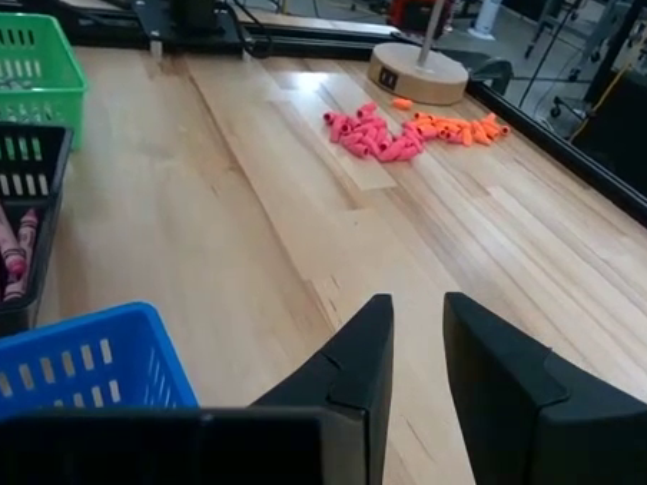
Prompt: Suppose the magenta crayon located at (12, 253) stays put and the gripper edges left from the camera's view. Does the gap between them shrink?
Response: Yes.

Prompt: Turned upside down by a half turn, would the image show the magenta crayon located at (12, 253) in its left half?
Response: No.

